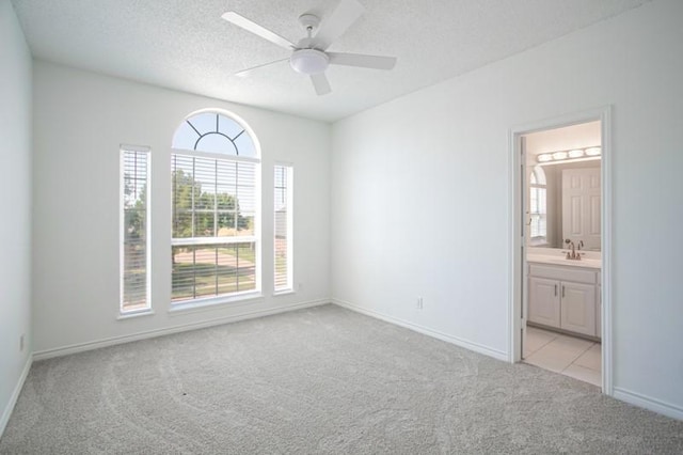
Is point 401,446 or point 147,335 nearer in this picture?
point 401,446

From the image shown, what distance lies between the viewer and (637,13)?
2.43 metres

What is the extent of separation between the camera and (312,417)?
232 cm

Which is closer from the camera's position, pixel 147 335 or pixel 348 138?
pixel 147 335

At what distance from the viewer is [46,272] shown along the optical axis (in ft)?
10.7

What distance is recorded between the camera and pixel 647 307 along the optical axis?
2.42 meters

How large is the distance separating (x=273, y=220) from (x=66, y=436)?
3.14m

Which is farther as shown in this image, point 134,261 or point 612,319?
point 134,261

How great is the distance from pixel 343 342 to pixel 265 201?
7.11ft

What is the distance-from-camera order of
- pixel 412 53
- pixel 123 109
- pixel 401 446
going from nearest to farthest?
pixel 401 446, pixel 412 53, pixel 123 109

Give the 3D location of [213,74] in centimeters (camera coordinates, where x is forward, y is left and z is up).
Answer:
(350, 128, 154)

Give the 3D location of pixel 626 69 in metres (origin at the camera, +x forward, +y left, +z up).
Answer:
(2.50, -2.05, 1.13)

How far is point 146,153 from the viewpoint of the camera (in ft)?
12.6

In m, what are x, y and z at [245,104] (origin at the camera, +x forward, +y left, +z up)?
(4.47, 1.23, 1.59)

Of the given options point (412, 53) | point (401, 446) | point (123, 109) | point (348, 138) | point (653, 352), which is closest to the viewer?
point (401, 446)

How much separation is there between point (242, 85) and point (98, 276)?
249 centimetres

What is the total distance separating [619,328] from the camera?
254 centimetres

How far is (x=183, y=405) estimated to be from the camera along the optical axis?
97.3 inches

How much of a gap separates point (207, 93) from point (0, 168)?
232 centimetres

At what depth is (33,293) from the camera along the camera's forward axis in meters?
3.21

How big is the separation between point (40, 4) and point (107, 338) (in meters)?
2.95

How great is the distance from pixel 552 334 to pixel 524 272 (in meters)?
1.31

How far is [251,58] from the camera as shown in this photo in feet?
10.3
